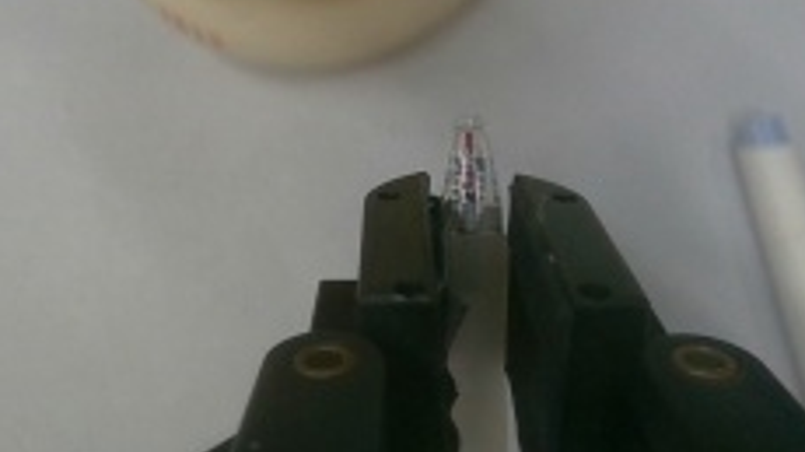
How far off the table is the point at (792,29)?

It's 0 mm up.

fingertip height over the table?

The drop is 63 mm.

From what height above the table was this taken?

The camera is at 172 mm.

